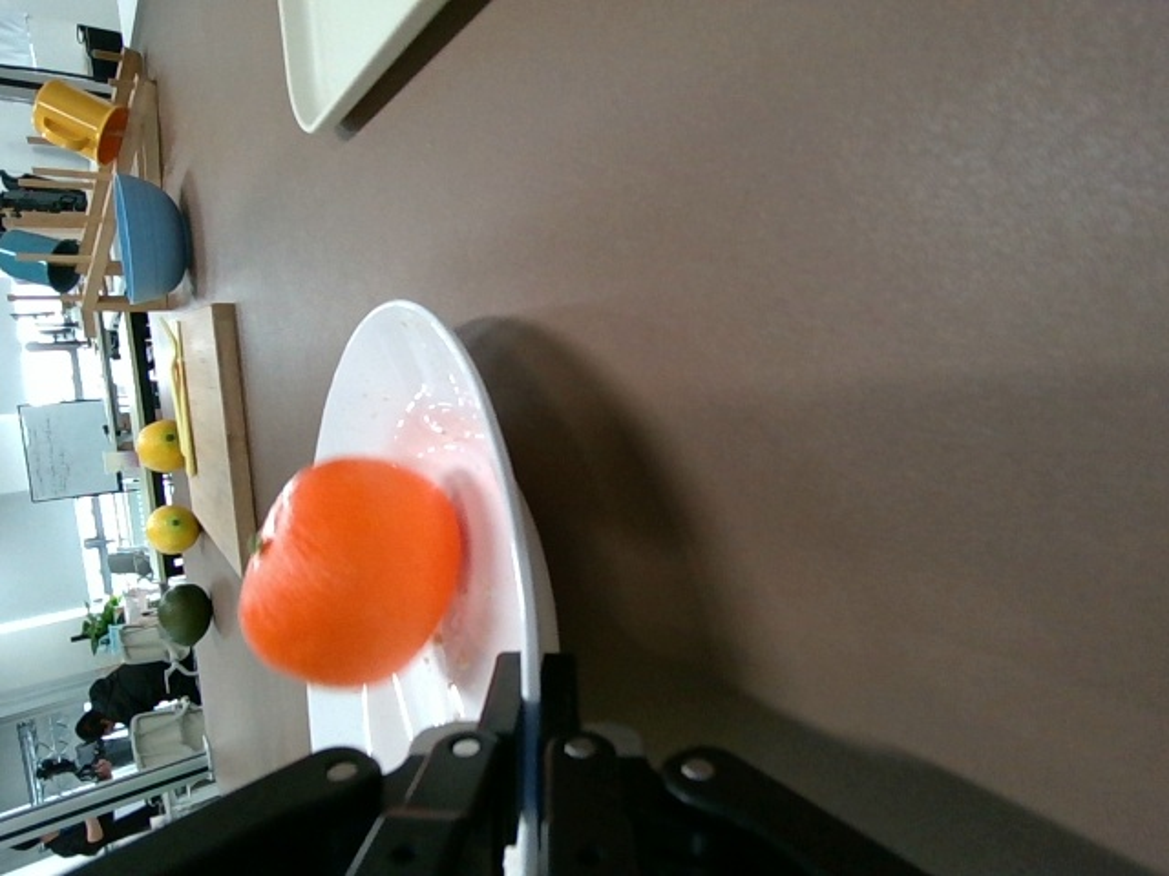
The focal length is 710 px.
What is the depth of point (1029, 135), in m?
0.097
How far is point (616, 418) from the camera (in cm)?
18.0
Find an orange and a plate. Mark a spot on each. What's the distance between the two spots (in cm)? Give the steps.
Orange: at (351, 572), depth ≈ 19.8 cm
Plate: at (411, 404), depth ≈ 23.7 cm
Offset across the image ≈ 5.0 cm
Depth offset = 23.7 - 19.8 = 3.9 cm
Distance = √(offset across the image² + depth offset²) = √(5.0² + 3.9²) = 6.3 cm
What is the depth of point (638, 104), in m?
0.160
